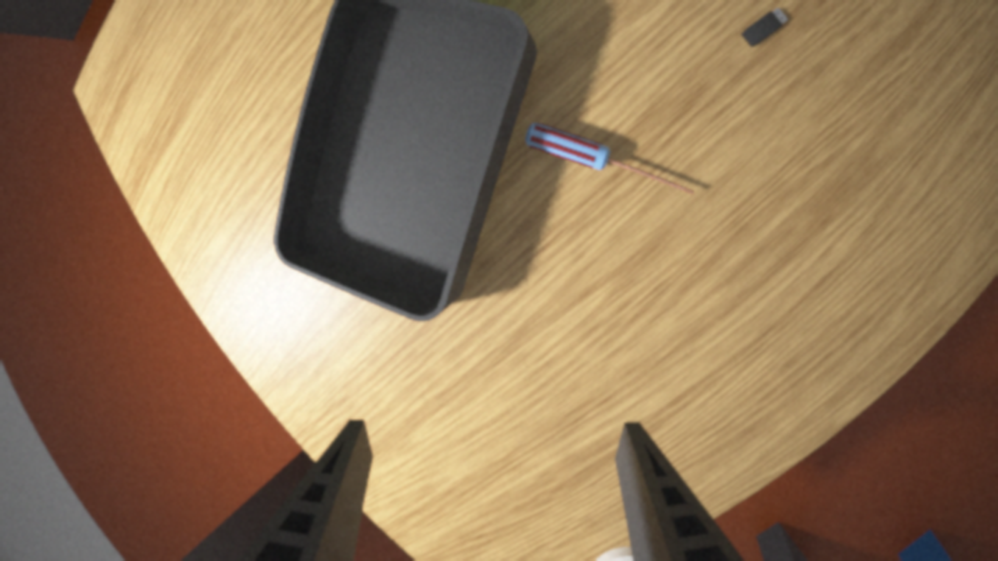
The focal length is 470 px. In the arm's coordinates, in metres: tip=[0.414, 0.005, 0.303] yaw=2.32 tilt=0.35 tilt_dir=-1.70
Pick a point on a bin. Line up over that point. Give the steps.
Bin: pixel (401, 148)
Where the gripper would land: (574, 255)
Offset right in the picture ~ -0.168 m
Offset up in the picture ~ 0.097 m
Picture right, in the arm's axes = (cos(yaw), sin(yaw)) = (cos(2.32), sin(2.32)) = (-0.681, 0.732)
Picture up, in the arm's axes = (-sin(yaw), cos(yaw)) = (-0.732, -0.681)
Move = offset right * picture right + offset up * picture up = -0.168 * (-0.681, 0.732) + 0.097 * (-0.732, -0.681) = (0.043, -0.189) m
Goal = tip + move = (0.414, 0.005) + (0.043, -0.189) = (0.457, -0.184) m
Distance to move = sqrt(0.043**2 + (-0.189)**2) = 0.194 m
Lined up before the move (within 0.02 m)? 0.194 >= 0.02, so no
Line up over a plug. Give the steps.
Plug: pixel (763, 27)
Where the gripper would land: (574, 255)
Offset right in the picture ~ 0.170 m
Offset up in the picture ~ 0.221 m
Picture right, in the arm's axes = (cos(yaw), sin(yaw)) = (cos(2.32), sin(2.32)) = (-0.681, 0.732)
Picture up, in the arm's axes = (-sin(yaw), cos(yaw)) = (-0.732, -0.681)
Move = offset right * picture right + offset up * picture up = 0.170 * (-0.681, 0.732) + 0.221 * (-0.732, -0.681) = (-0.278, -0.026) m
Goal = tip + move = (0.414, 0.005) + (-0.278, -0.026) = (0.136, -0.021) m
Distance to move = sqrt((-0.278)**2 + (-0.026)**2) = 0.279 m
Lined up before the move (within 0.02 m)? 0.279 >= 0.02, so no
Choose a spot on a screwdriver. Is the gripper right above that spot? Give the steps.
Screwdriver: pixel (580, 150)
Where the gripper would land: (574, 255)
Offset right in the picture ~ 0.004 m
Offset up in the picture ~ 0.094 m
Picture right, in the arm's axes = (cos(yaw), sin(yaw)) = (cos(2.32), sin(2.32)) = (-0.681, 0.732)
Picture up, in the arm's axes = (-sin(yaw), cos(yaw)) = (-0.732, -0.681)
Move = offset right * picture right + offset up * picture up = 0.004 * (-0.681, 0.732) + 0.094 * (-0.732, -0.681) = (-0.072, -0.061) m
Goal = tip + move = (0.414, 0.005) + (-0.072, -0.061) = (0.342, -0.056) m
Distance to move = sqrt((-0.072)**2 + (-0.061)**2) = 0.094 m
Lined up (within 0.02 m)? 0.094 >= 0.02, so no
